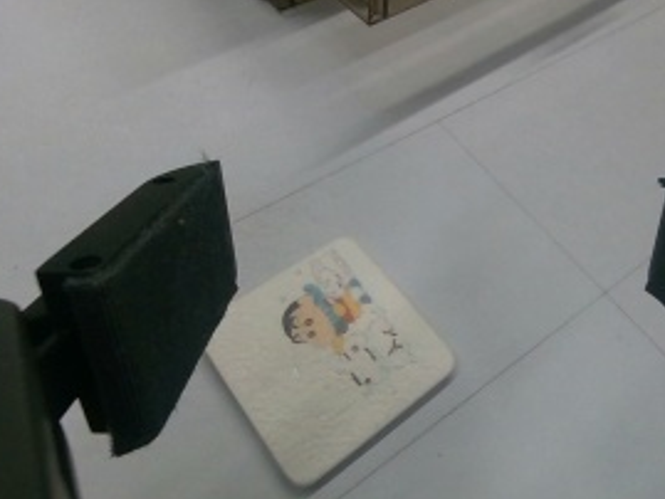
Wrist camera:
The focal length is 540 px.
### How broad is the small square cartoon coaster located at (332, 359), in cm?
5.6 cm.

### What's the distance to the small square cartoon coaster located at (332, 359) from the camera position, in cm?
15.6 cm.

